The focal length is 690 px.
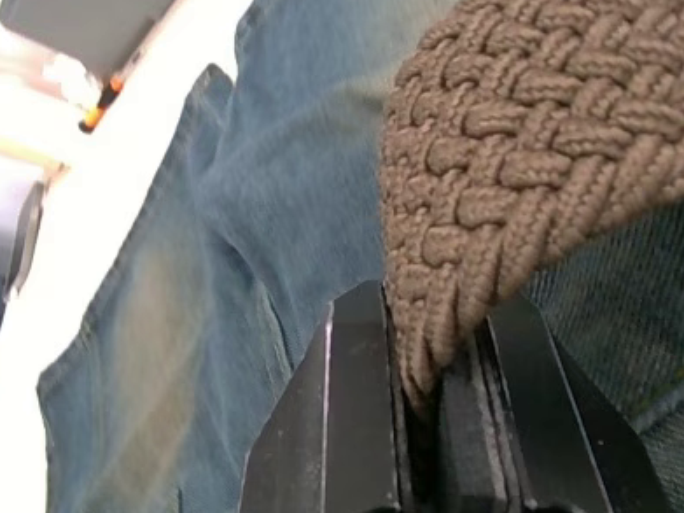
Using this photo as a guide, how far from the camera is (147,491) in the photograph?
1.017 feet

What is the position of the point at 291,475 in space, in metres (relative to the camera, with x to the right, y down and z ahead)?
(-0.005, 0.020, 0.061)

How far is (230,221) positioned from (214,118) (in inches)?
5.76

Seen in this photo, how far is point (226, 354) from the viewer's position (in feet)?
0.843

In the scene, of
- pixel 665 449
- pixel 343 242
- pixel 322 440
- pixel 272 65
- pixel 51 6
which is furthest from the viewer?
pixel 51 6

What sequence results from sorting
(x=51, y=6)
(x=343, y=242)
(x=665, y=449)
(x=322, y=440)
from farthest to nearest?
(x=51, y=6) → (x=343, y=242) → (x=665, y=449) → (x=322, y=440)

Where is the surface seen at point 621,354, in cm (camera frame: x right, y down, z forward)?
(4.2, 1.5, 10.0)

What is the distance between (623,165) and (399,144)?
25 mm

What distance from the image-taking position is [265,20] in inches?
14.70

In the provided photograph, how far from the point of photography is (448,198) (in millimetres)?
68

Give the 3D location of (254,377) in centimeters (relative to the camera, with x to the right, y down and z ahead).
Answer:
(-2.9, 4.0, 23.1)

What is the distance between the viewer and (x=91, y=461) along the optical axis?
39.5 centimetres

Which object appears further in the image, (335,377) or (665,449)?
(665,449)

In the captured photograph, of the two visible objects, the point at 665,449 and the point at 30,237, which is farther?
the point at 30,237

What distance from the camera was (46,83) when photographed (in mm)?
734

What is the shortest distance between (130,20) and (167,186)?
0.274 meters

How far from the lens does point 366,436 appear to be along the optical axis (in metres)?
0.061

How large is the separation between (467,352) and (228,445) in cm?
19.3

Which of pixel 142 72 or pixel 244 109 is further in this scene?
pixel 142 72

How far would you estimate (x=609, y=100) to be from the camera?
0.203 feet

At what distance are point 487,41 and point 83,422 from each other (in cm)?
42.1

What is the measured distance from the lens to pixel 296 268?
0.213 meters

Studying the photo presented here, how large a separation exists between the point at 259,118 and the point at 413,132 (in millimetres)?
243
